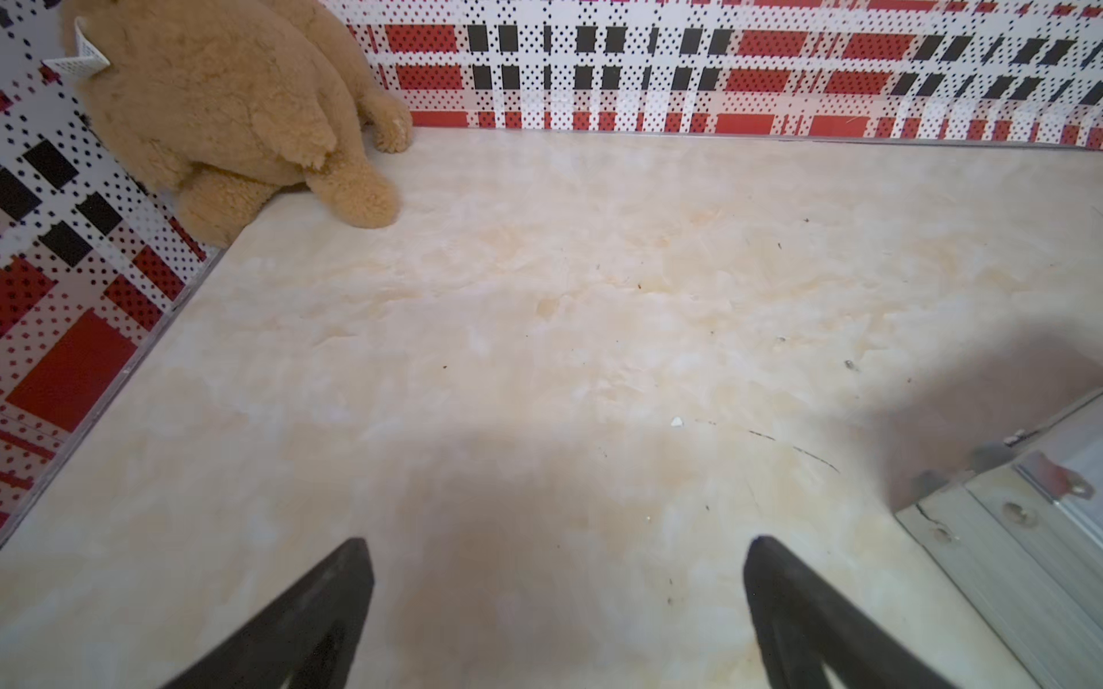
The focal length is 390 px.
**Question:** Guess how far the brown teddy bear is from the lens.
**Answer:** 22.7 cm or so.

